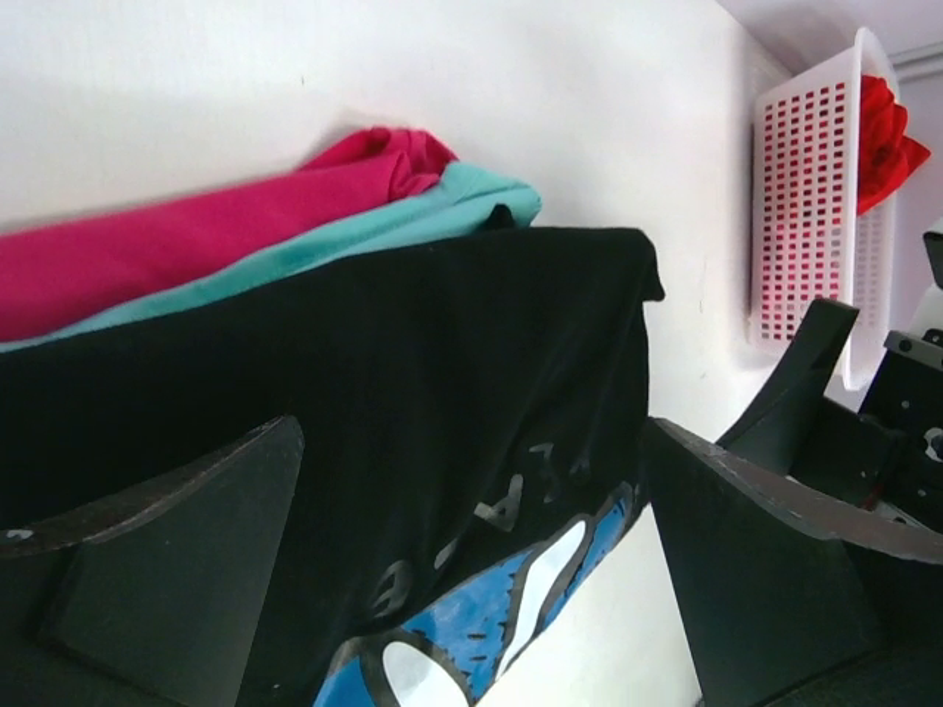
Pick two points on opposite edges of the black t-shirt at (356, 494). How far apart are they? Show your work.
Actual size ~ 12.1 cm
Endpoints: (296, 278), (393, 625)
Size in pixels = sqrt((393 - 296)**2 + (625 - 278)**2) = 360 px
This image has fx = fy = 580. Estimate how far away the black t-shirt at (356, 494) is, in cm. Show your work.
Depth = focal length * actual size / size in pixels = 580 * 12.1 / 360 = 19.5 cm
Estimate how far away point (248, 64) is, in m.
0.218
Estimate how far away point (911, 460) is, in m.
0.276
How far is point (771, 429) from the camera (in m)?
0.294
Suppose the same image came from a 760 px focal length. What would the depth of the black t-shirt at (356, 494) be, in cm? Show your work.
Depth = focal length * actual size / size in pixels = 760 * 12.1 / 360 = 25.5 cm
